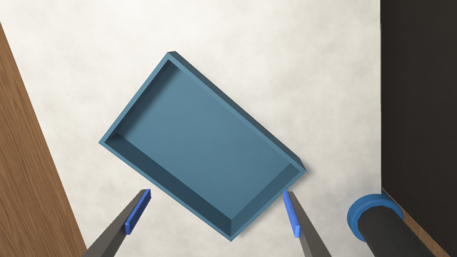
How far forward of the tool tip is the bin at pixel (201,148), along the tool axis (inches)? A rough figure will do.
12 in.

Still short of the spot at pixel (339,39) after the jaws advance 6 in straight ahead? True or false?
True.

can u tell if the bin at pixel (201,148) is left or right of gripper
Left.

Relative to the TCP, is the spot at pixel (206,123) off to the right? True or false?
False.

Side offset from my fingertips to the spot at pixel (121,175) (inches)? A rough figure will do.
Left: 8 in.

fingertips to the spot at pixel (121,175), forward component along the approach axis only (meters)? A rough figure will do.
0.31 m.

